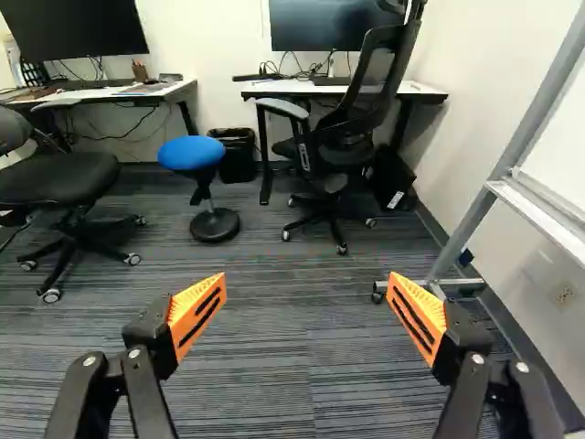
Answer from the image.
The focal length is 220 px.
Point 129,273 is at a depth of one hundred twenty-one centimetres.
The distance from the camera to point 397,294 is seventeen centimetres.
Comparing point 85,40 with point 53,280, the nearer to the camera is point 53,280.
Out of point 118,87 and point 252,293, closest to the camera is point 252,293.
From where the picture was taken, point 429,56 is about one hundred fifty-one centimetres away.
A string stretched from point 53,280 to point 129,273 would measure thirty-five centimetres.
